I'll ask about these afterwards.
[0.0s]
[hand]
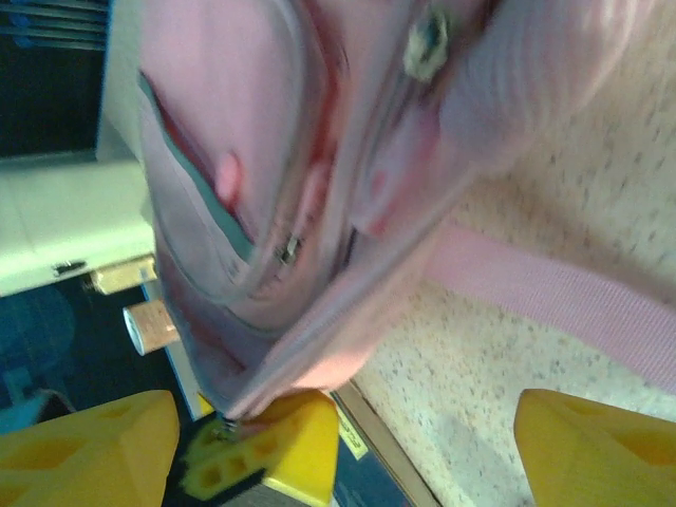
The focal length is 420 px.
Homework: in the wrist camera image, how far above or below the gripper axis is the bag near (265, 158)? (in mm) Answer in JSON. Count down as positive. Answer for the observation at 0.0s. {"down_mm": -35}
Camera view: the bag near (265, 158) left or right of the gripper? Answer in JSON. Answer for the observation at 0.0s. {"estimate": "left"}
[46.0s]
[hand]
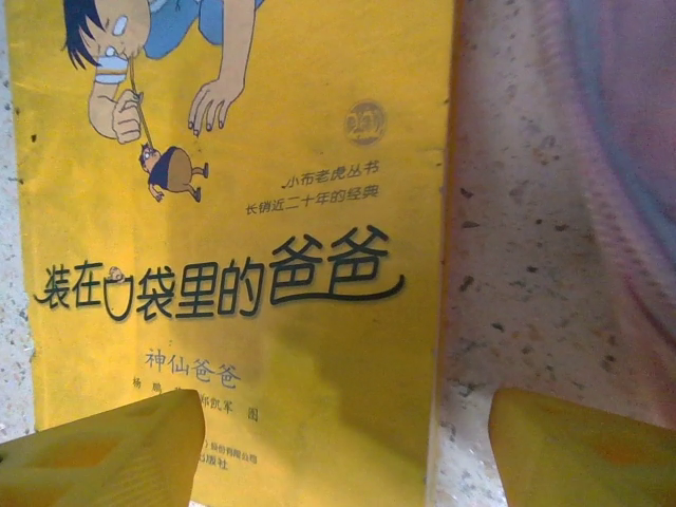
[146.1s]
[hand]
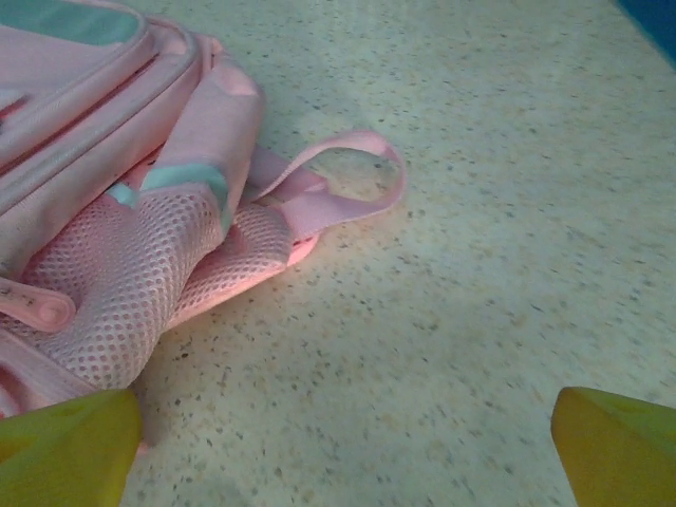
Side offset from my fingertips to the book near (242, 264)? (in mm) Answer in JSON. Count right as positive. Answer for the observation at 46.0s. {"right_mm": -27}
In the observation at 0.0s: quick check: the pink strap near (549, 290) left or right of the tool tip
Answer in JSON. {"estimate": "right"}
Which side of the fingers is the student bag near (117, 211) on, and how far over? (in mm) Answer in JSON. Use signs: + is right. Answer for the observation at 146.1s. {"right_mm": -97}
